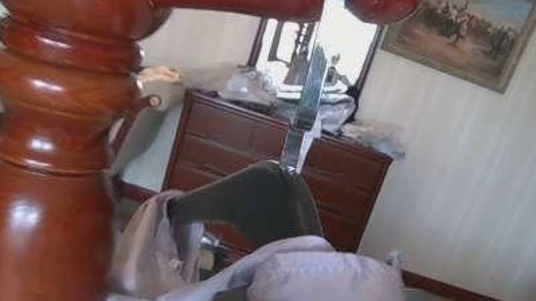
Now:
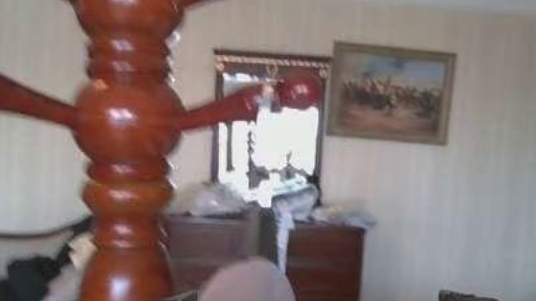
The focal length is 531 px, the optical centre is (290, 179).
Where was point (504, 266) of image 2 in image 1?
[520, 233]
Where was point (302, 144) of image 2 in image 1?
[352, 51]
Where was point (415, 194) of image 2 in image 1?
[455, 136]
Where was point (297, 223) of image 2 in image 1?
[324, 134]
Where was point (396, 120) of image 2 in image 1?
[460, 52]
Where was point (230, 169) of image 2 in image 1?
[271, 59]
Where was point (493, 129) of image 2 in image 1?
out of view
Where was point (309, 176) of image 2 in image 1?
[350, 86]
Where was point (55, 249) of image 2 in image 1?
hidden
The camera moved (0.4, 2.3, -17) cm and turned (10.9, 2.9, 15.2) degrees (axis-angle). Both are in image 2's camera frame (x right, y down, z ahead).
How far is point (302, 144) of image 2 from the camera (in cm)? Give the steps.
In image 1: (352, 51)
Lens distortion: small
Without the rotation = (352, 51) rotated by (-10.9, -2.9, -15.2) degrees = (302, 146)
Disparity in y = 146 − 144 = 2 px, too small to triangulate
Estimated depth ≈ 345.8 cm
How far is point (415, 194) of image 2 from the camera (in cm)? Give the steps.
In image 1: (455, 136)
Lens distortion: small
Without the rotation = (455, 136) rotated by (-10.9, -2.9, -15.2) degrees = (422, 198)
Disparity in x = 422 − 415 = 7 px, too small to triangulate
Estimated depth ≈ 358.1 cm
